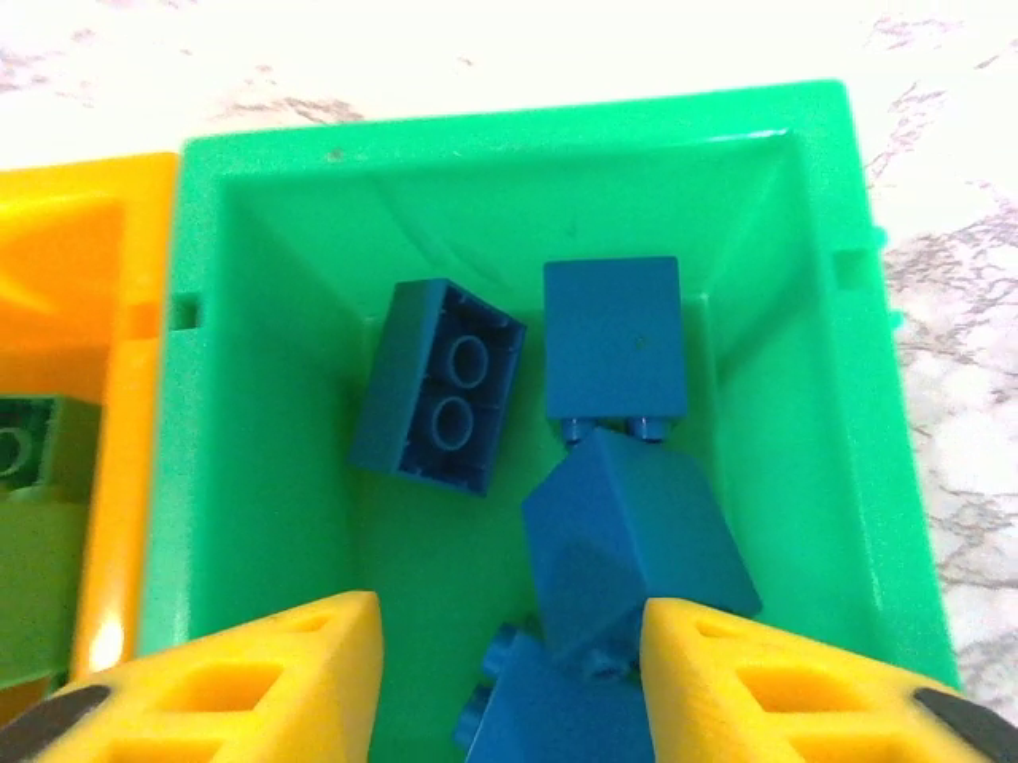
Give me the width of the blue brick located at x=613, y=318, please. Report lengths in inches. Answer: Best guess: 1.2 inches.
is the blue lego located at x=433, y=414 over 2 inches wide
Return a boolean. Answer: False
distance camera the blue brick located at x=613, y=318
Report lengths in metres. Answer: Roughly 0.145 metres from the viewpoint.
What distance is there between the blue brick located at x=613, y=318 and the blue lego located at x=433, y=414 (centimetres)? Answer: Best guess: 4.8 centimetres.
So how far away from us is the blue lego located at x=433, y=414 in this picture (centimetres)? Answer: Roughly 15.0 centimetres from the viewpoint.
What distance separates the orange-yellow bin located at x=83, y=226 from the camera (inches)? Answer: 5.0 inches.
